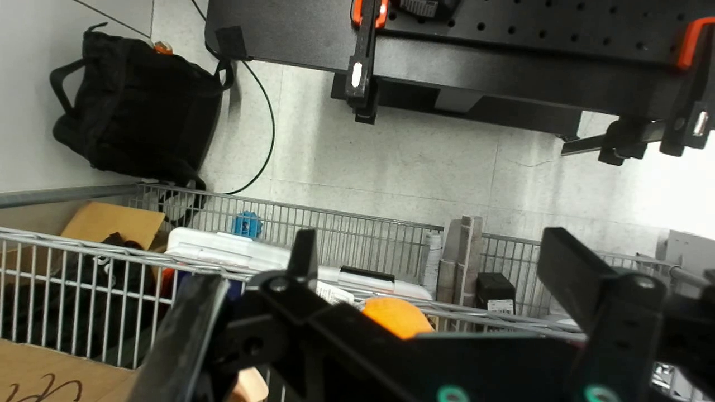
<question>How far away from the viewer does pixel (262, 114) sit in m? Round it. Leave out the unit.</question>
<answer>1.19</answer>
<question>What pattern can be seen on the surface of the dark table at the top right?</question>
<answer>It has rows of small round holes across it.</answer>
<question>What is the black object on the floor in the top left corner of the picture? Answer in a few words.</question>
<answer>A black bag with handles</answer>
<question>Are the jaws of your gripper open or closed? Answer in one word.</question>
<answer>Open</answer>
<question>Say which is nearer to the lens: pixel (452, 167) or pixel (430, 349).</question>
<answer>pixel (430, 349)</answer>
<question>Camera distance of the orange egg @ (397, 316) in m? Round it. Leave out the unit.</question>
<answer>0.37</answer>
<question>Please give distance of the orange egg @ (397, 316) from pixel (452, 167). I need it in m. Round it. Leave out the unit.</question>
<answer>0.80</answer>
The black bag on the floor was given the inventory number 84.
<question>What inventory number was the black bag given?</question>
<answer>The black bag was given inventory number 84.</answer>
